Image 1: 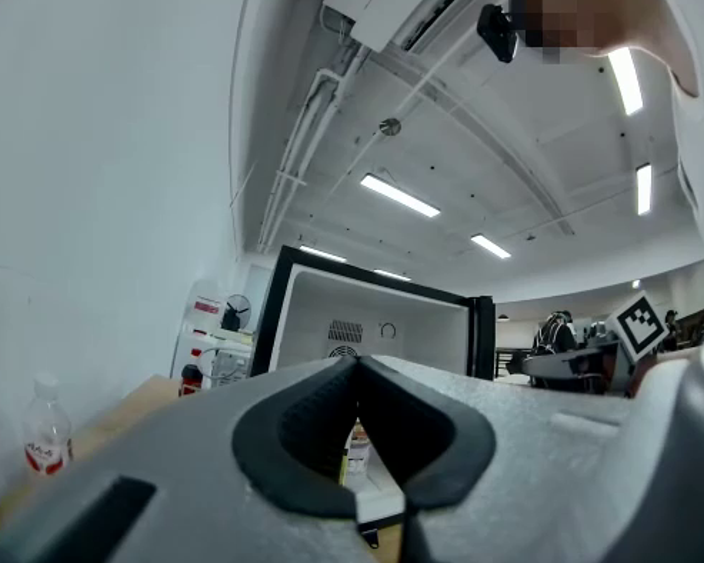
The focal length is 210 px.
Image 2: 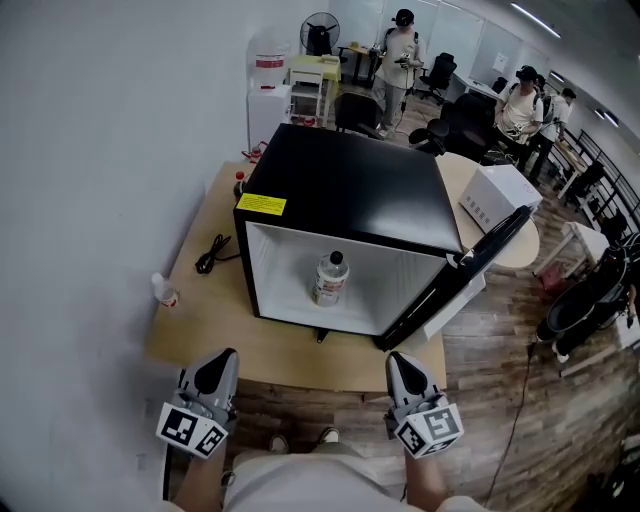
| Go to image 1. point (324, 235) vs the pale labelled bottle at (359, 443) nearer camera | the pale labelled bottle at (359, 443) |
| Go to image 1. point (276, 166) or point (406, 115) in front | point (406, 115) |
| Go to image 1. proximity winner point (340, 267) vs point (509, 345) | point (340, 267) |
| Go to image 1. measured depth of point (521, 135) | 186 cm |
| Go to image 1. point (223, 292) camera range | 172 cm |
